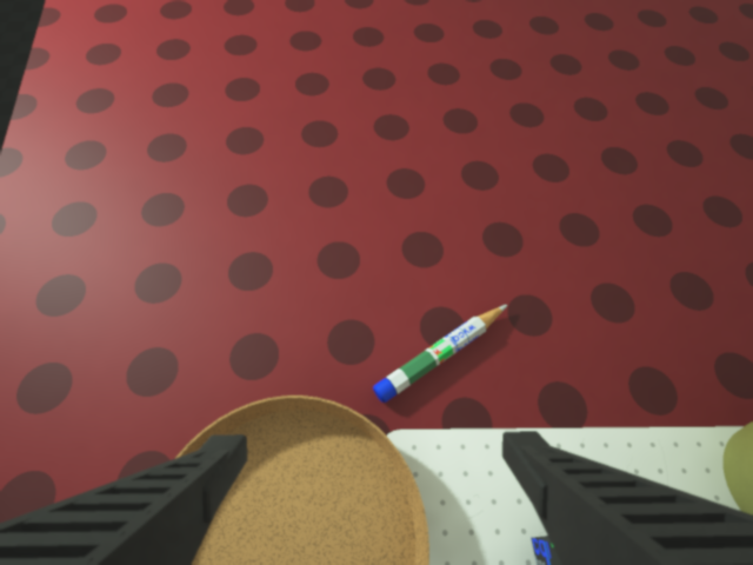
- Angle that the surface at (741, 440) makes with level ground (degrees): 76°
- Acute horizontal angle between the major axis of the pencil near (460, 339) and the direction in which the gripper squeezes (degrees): 34°
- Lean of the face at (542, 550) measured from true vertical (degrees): 0°
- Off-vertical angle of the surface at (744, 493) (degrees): 14°
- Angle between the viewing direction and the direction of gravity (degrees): 27°
